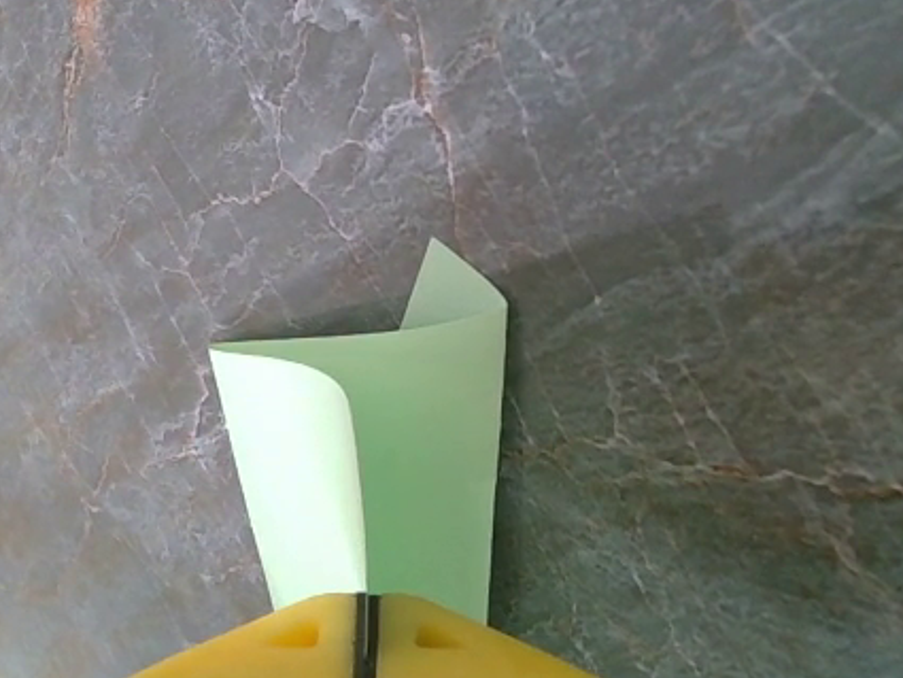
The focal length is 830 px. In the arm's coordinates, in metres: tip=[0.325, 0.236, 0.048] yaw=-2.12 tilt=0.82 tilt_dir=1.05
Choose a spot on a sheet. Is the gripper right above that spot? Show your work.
Sheet: at (419, 460)
Spot straight below the gripper: (543, 511)
Gap right in the picture ≈ -0.015 m
Gap up in the picture ≈ 0.005 m
Picture right, in the arm's axes = (cos(yaw), sin(yaw)) = (cos(-2.12), sin(-2.12)) = (-0.522, -0.853)
Picture up, in the arm's axes = (-sin(yaw), cos(yaw)) = (0.853, -0.522)
Move = gap right × picture right + gap up × picture up = -0.015 × (-0.522, -0.853) + 0.005 × (0.853, -0.522) = (0.012, 0.010) m
New position = tip + move = (0.325, 0.236) + (0.012, 0.010) = (0.337, 0.246) m
Length of the move = √(0.012² + 0.010²) = 0.016 m
Lined up (within 0.02 m)? 0.016 < 0.02, so yes
